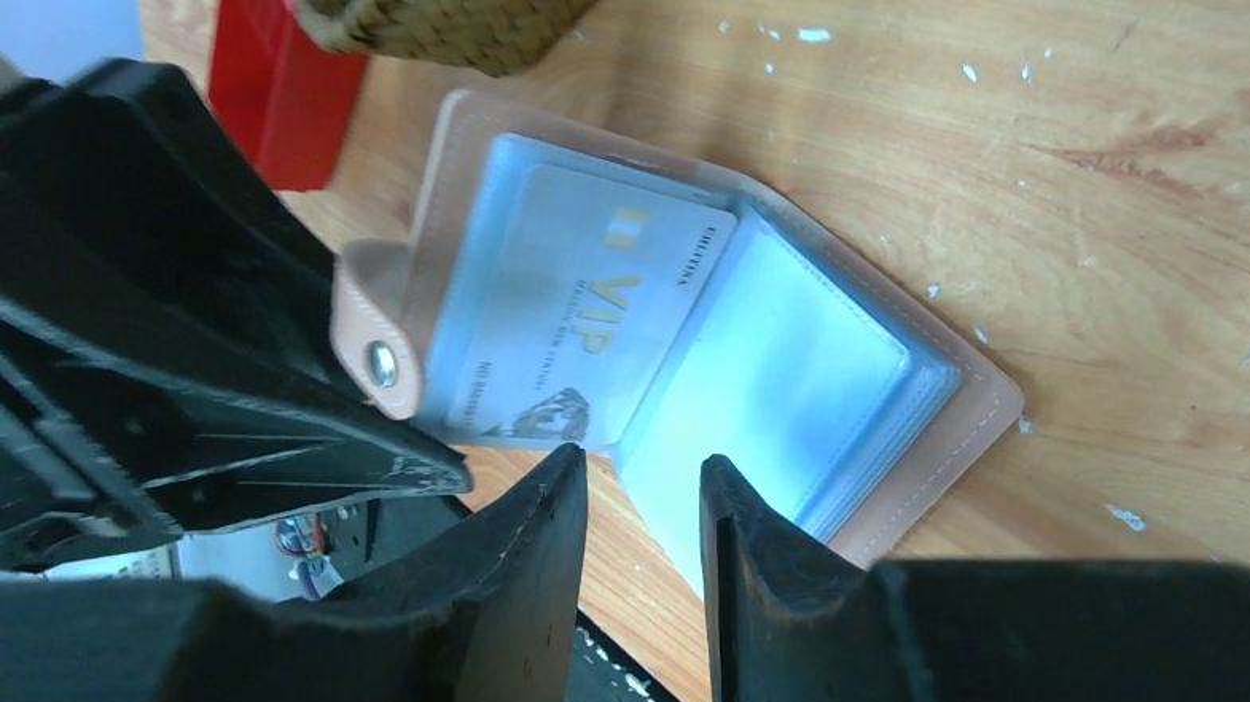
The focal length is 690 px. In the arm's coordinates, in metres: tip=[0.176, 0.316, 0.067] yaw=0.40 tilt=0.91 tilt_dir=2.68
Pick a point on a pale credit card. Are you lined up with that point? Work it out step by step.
Pale credit card: at (612, 250)
Spot straight below the gripper: (731, 425)
Offset right in the image: about -0.010 m
Offset up in the image: about 0.044 m
Image right, in the arm's axes = (cos(yaw), sin(yaw)) = (cos(0.40), sin(0.40)) = (0.921, 0.389)
Image up, in the arm's axes = (-sin(yaw), cos(yaw)) = (-0.389, 0.921)
Move = offset right * image right + offset up * image up = -0.010 * (0.921, 0.389) + 0.044 * (-0.389, 0.921) = (-0.026, 0.037) m
Target = tip + move = (0.176, 0.316) + (-0.026, 0.037) = (0.150, 0.353) m
Length of the move = sqrt((-0.026)^2 + 0.037^2) = 0.045 m
Lined up (within 0.02 m)? 0.045 >= 0.02, so no
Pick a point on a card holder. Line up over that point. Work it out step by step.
Card holder: at (785, 366)
Spot straight below the gripper: (731, 425)
Offset right in the image: about 0.015 m
Offset up in the image: about 0.017 m
Image right, in the arm's axes = (cos(yaw), sin(yaw)) = (cos(0.40), sin(0.40)) = (0.921, 0.389)
Image up, in the arm's axes = (-sin(yaw), cos(yaw)) = (-0.389, 0.921)
Move = offset right * image right + offset up * image up = 0.015 * (0.921, 0.389) + 0.017 * (-0.389, 0.921) = (0.007, 0.021) m
Target = tip + move = (0.176, 0.316) + (0.007, 0.021) = (0.183, 0.337) m
Length of the move = sqrt(0.007^2 + 0.021^2) = 0.022 m
Lined up already (within 0.02 m)? 0.022 >= 0.02, so no
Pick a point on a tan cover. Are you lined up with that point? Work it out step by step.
Tan cover: at (390, 279)
Spot straight below the gripper: (731, 425)
Offset right in the image: about -0.035 m
Offset up in the image: about 0.040 m
Image right, in the arm's axes = (cos(yaw), sin(yaw)) = (cos(0.40), sin(0.40)) = (0.921, 0.389)
Image up, in the arm's axes = (-sin(yaw), cos(yaw)) = (-0.389, 0.921)
Move = offset right * image right + offset up * image up = -0.035 * (0.921, 0.389) + 0.040 * (-0.389, 0.921) = (-0.048, 0.023) m
Target = tip + move = (0.176, 0.316) + (-0.048, 0.023) = (0.128, 0.339) m
Length of the move = sqrt((-0.048)^2 + 0.023^2) = 0.053 m
Lined up (within 0.02 m)? 0.053 >= 0.02, so no
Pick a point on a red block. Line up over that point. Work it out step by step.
Red block: at (284, 86)
Spot straight below the gripper: (731, 425)
Offset right in the image: about -0.211 m
Offset up in the image: about 0.105 m
Image right, in the arm's axes = (cos(yaw), sin(yaw)) = (cos(0.40), sin(0.40)) = (0.921, 0.389)
Image up, in the arm's axes = (-sin(yaw), cos(yaw)) = (-0.389, 0.921)
Move = offset right * image right + offset up * image up = -0.211 * (0.921, 0.389) + 0.105 * (-0.389, 0.921) = (-0.235, 0.015) m
Target = tip + move = (0.176, 0.316) + (-0.235, 0.015) = (-0.059, 0.331) m
Length of the move = sqrt((-0.235)^2 + 0.015^2) = 0.235 m
Lined up already (within 0.02 m)? 0.235 >= 0.02, so no
